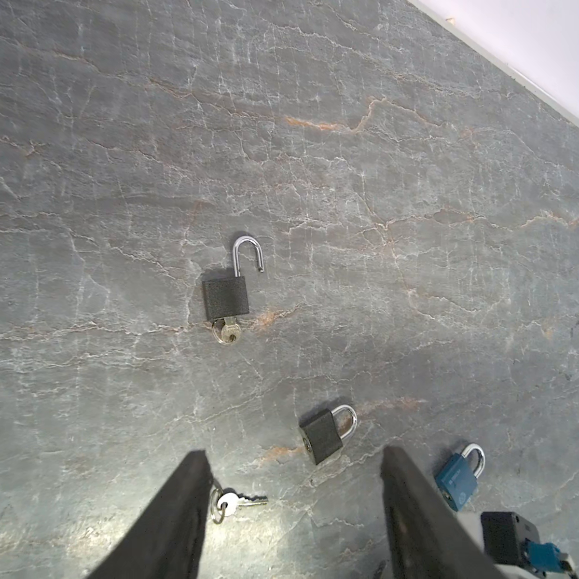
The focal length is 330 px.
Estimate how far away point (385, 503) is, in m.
0.092
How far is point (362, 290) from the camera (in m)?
0.308
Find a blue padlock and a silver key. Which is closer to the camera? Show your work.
Blue padlock: at (455, 481), depth: about 31.5 cm
Silver key: at (230, 499), depth: about 24.3 cm
Comparison: 24.3 < 31.5
Closer: silver key
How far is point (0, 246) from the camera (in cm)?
20.4
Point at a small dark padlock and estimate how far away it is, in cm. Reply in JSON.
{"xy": [224, 292], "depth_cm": 24.5}
